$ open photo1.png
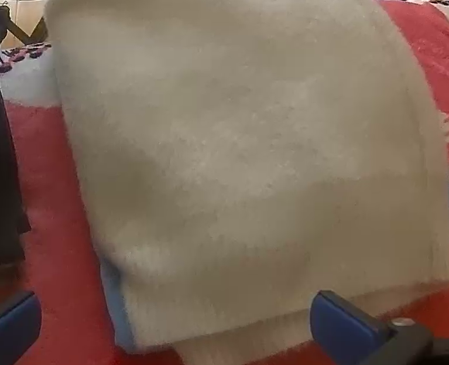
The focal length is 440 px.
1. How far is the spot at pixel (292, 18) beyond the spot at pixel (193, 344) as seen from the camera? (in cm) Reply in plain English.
Roughly 6.9 cm farther from the camera.
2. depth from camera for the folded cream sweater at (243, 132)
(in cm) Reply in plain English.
22.9 cm or so.
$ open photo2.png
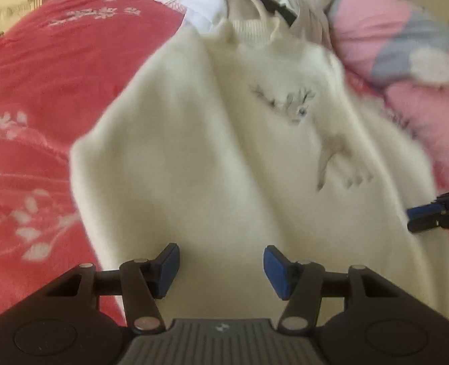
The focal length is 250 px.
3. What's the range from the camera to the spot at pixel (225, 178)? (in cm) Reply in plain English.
Looks like 21.3 cm.
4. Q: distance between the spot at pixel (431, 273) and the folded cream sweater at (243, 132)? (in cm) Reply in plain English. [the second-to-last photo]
Best guess: 12.7 cm.
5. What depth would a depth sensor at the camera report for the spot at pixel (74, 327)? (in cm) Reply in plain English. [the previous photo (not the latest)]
21.0 cm.
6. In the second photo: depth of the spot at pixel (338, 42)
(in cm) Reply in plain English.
Close to 49.8 cm.
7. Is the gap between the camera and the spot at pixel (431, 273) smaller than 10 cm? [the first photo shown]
No
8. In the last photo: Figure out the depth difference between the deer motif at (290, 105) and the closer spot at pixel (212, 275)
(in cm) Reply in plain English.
14.3 cm behind.
